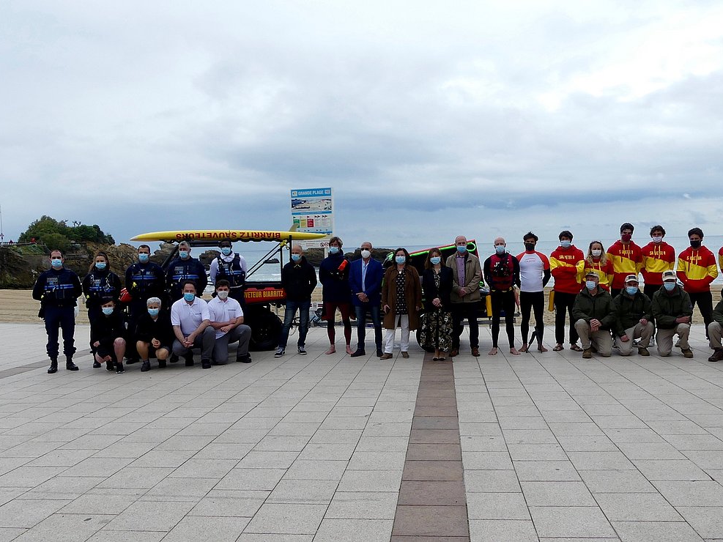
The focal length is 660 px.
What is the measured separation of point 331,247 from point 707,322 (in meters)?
6.38

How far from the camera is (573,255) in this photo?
35.9 feet

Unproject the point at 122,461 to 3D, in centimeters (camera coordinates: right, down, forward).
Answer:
(-192, 154, 536)

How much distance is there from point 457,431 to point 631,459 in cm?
156

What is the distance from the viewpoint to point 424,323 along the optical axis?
10862mm

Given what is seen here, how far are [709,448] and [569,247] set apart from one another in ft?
19.8

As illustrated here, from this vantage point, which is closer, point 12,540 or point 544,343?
point 12,540

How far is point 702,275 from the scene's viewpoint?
34.3 ft

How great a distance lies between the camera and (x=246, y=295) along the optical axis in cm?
1157

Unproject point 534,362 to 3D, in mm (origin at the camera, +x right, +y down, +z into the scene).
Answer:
(2635, 1390, 10005)

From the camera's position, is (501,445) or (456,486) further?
(501,445)

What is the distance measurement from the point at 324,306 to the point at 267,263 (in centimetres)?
180

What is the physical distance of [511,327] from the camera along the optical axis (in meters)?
11.0

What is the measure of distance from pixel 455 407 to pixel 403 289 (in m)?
3.75

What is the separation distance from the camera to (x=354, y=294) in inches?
431

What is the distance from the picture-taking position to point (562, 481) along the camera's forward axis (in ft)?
15.0

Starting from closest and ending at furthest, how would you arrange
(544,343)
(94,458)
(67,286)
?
(94,458) < (67,286) < (544,343)

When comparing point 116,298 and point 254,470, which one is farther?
point 116,298

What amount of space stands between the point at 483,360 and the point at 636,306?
2601 mm

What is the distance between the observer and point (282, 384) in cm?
864

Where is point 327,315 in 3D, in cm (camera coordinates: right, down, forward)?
(-59, 76, 1137)

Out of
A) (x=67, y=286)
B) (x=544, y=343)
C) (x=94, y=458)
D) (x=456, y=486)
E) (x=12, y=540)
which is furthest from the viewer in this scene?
(x=544, y=343)

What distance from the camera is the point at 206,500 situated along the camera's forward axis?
4423 millimetres
